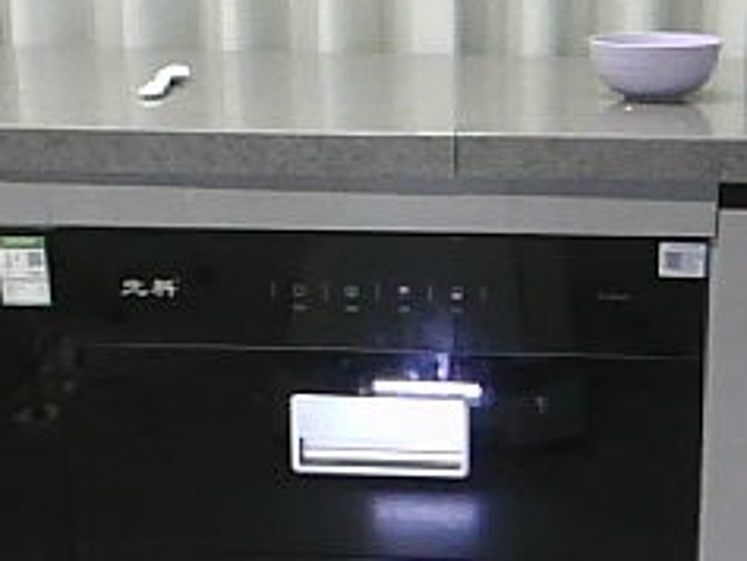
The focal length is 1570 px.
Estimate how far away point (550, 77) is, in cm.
173.6
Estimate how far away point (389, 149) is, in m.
1.346
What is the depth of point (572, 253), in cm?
137.9
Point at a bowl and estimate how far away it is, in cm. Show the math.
Location: (647, 64)
Opposite edges: (597, 66), (713, 66)
Size in pixels = 713 − 597 = 116 px
Physical size ≈ 11.2 cm
Distance = focal length × physical size ÷ size in pixels = 1570 × 11.2 ÷ 116 = 151.6 cm
